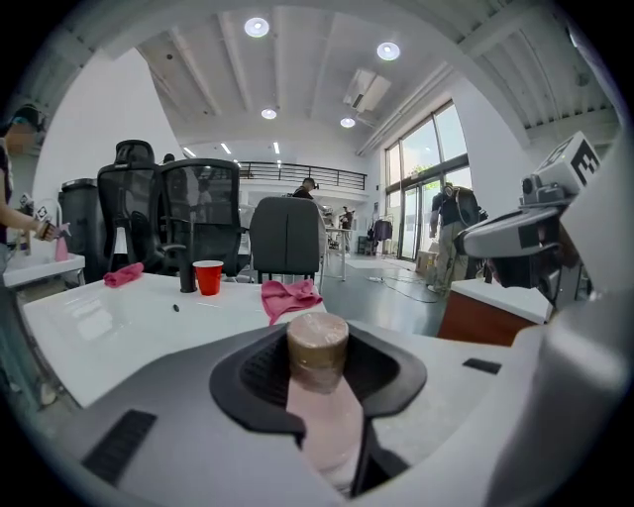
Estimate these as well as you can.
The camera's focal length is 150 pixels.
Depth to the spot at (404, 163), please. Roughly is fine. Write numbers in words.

Fifteen feet.

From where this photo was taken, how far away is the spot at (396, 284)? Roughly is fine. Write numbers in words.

Seven feet.

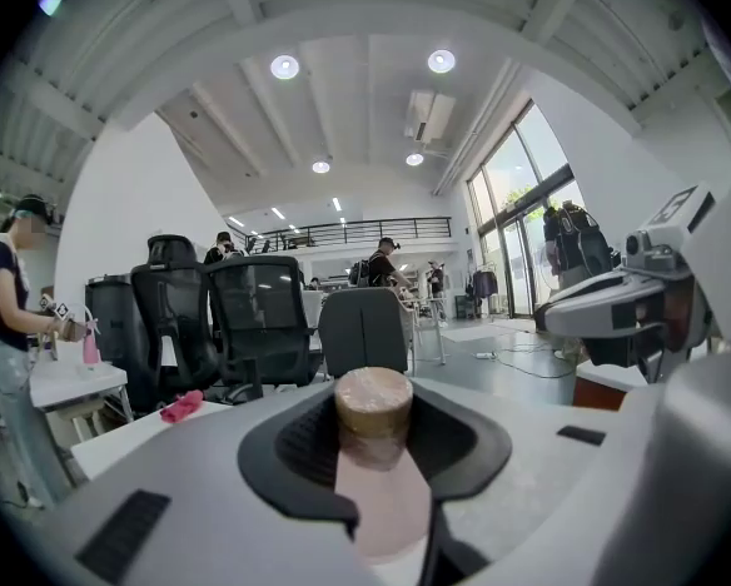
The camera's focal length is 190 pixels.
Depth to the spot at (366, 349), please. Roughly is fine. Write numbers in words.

Three feet.

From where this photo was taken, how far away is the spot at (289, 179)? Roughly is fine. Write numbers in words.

Twenty feet.

